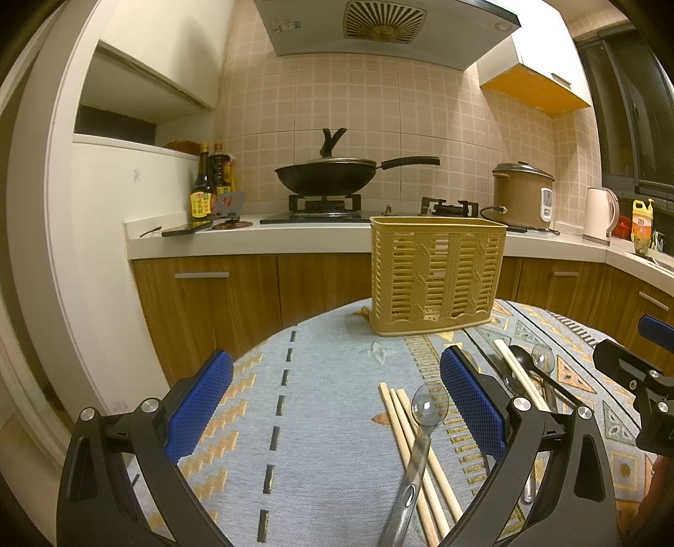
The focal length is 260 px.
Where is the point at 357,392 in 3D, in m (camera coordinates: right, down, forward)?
(0.020, 0.109, 0.233)

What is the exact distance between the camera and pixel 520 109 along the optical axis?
2.900ft

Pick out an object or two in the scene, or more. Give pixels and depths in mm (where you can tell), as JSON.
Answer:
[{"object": "cloth-covered tabletop", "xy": [319, 370], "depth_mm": 268}, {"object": "clear spoon", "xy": [416, 446]}]

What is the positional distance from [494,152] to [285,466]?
1.362m

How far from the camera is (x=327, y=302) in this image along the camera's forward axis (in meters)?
0.551

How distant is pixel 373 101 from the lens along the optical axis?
0.908 m

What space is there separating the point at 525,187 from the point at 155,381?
1354 mm

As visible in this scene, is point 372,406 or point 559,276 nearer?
point 372,406

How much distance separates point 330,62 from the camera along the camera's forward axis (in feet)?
2.760

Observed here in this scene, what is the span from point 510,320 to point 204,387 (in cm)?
40.9

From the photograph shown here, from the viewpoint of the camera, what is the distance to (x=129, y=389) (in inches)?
17.81

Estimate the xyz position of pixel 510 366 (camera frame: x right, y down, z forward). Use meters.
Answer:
(0.186, 0.094, 0.221)

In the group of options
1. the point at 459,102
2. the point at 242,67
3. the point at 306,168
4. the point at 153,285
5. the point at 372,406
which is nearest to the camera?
the point at 372,406

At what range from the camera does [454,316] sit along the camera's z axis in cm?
32.6

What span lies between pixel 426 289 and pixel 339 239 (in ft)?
0.762

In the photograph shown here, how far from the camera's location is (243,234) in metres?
0.486

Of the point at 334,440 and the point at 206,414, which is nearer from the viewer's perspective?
the point at 206,414

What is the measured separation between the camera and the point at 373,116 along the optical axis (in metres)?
0.930
